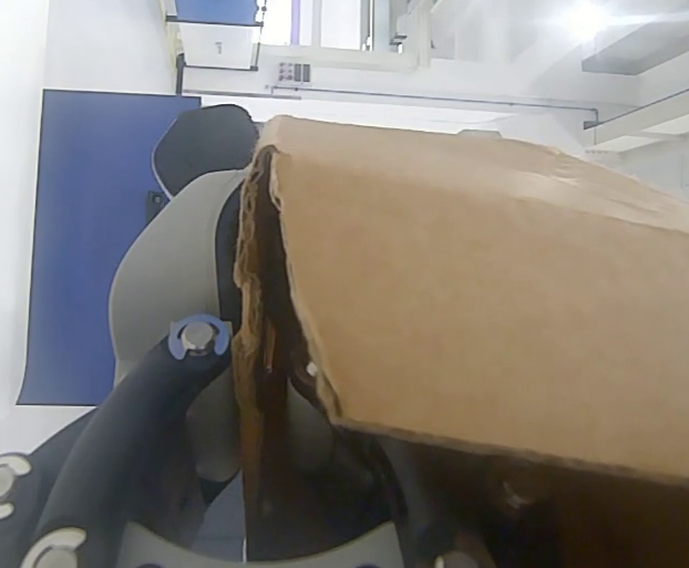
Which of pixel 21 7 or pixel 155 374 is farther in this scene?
pixel 21 7

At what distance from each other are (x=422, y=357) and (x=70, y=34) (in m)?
3.036

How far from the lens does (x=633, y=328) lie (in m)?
0.077

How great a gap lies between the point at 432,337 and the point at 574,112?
6572 mm

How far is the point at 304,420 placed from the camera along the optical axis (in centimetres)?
9.7

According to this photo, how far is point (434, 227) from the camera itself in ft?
0.270

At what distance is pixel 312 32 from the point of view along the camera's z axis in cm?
618.5

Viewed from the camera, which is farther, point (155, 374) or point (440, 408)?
point (155, 374)

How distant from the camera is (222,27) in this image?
200.20 inches

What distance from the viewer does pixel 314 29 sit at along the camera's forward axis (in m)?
6.176

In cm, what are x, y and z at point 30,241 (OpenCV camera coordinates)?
(-34.5, -4.4, 54.0)

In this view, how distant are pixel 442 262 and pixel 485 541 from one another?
37 mm

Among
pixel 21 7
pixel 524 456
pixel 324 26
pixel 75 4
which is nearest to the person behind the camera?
pixel 524 456

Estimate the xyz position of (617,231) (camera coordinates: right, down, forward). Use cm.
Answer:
(4.2, -0.8, 8.7)

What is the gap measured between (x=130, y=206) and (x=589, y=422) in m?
0.640

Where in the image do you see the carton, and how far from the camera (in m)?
(554, 324), 0.075 m

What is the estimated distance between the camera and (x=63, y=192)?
591 millimetres

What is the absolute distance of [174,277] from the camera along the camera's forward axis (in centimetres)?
11.3
